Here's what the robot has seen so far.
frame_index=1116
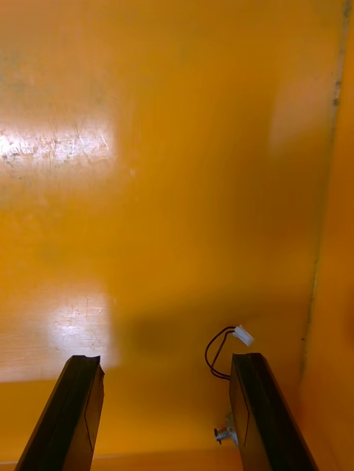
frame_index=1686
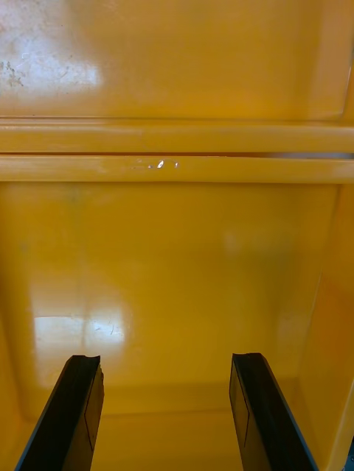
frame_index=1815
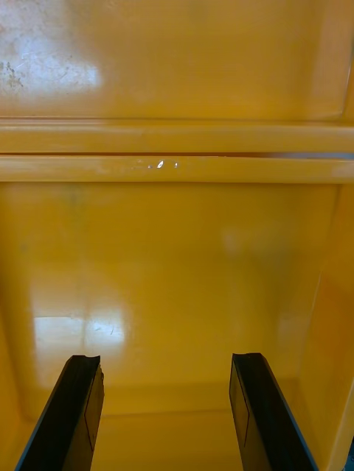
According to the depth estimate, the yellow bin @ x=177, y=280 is 10.6 inches from the camera.
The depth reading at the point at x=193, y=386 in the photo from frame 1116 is 5.6 inches.
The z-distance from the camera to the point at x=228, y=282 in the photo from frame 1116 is 5.0 inches.
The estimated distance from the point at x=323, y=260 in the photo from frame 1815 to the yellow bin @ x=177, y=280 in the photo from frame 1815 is 5.5 inches.
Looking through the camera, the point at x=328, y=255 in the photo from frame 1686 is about 10.5 inches away.
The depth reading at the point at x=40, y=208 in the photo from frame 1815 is 9.3 inches.
